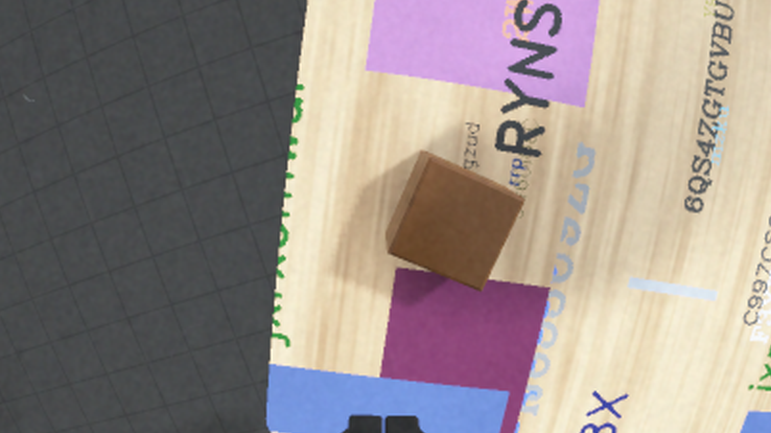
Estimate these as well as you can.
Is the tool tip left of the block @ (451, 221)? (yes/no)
yes
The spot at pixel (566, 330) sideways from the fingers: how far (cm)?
right: 7.7
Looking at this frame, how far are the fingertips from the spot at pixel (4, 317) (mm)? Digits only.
192
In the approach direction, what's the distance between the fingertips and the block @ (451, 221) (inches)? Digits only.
2.1
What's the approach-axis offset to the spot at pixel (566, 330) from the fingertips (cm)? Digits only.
8.5
